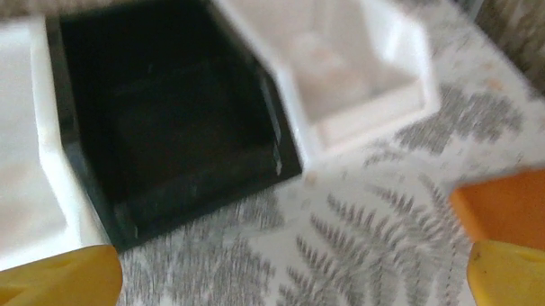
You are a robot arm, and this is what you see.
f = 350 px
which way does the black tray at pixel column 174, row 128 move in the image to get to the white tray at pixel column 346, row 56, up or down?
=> up
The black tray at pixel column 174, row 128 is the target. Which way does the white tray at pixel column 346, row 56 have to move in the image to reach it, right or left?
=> left
